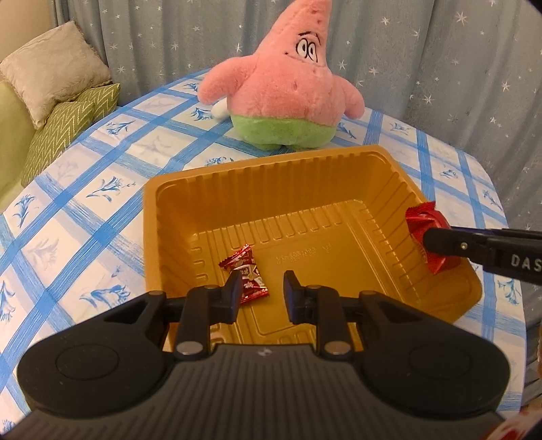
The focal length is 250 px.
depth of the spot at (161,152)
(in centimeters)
Close to 35.0 cm.
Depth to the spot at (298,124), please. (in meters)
Roughly 0.303 m.
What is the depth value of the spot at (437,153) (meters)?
It's about 0.441 m away.
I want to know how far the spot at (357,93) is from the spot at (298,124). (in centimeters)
Approximately 13.7 cm.
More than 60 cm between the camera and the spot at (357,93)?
No
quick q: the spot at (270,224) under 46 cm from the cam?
Yes
